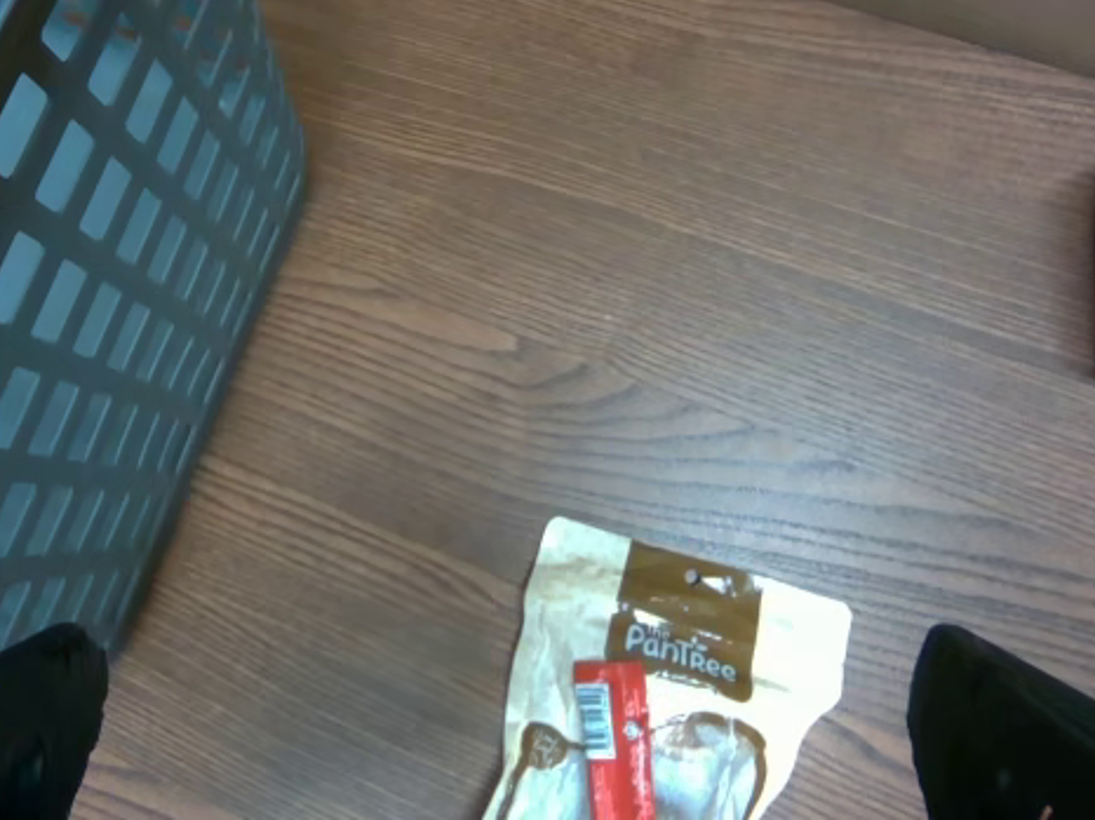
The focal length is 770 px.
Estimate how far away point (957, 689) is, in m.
0.08
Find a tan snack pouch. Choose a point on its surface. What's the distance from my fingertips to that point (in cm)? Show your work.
Where the fingertips would meet: at (487, 669), depth ~ 9.5 cm
Tan snack pouch: at (734, 640), depth ~ 36.8 cm
Forward = object depth - fingertip depth = 36.8 - 9.5 = 27.3 cm
Right of the fingertips ~ 11.6 cm
Down from the fingertips ~ 8.3 cm
Straight-line distance = sqrt(forward**2 + right**2 + down**2) = sqrt(27.3**2 + 11.6**2 + 8.3**2) = 30.8 cm
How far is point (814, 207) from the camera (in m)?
0.42
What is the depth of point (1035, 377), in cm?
39.5
